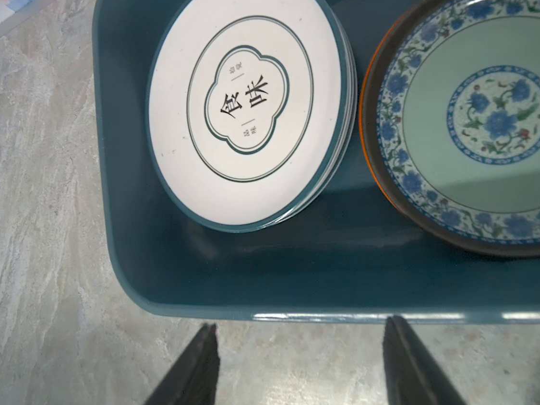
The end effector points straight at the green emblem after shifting 1.7 inches to the left and 0.7 inches up.
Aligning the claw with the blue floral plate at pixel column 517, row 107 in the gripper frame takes 4.9 inches to the right and 1.2 inches up.
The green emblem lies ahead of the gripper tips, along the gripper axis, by 6.9 inches.
